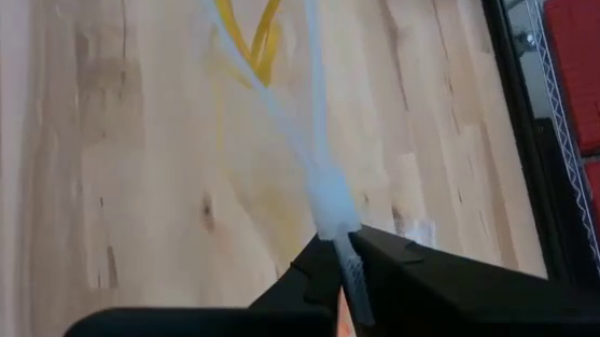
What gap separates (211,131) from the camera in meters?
0.29

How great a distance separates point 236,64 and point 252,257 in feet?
0.56

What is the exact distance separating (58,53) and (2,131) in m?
0.07

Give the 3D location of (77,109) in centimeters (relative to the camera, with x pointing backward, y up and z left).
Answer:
(-25.3, 4.3, 16.1)

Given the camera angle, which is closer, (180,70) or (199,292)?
(199,292)

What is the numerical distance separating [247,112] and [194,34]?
0.263 feet

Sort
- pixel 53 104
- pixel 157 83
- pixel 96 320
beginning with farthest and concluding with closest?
pixel 157 83
pixel 53 104
pixel 96 320

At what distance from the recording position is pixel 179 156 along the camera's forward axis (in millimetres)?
276

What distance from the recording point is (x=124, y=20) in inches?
11.04

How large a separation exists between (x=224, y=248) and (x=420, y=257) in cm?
22.7

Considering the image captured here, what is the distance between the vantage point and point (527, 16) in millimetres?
1242

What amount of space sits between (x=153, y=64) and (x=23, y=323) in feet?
0.66

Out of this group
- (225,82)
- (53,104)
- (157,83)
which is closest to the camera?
(53,104)

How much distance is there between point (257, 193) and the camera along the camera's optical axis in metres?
0.30

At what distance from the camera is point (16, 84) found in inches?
9.49

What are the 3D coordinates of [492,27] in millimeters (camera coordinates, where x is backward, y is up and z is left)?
(-484, 198, -270)

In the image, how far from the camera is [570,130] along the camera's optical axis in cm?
112.5

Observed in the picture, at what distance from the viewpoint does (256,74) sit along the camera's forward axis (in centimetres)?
32.0

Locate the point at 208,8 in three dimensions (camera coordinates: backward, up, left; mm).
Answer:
(-314, 143, 82)

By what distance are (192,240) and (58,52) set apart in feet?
0.56

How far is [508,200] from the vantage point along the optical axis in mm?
428

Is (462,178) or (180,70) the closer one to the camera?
(180,70)

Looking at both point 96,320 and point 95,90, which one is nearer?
point 96,320
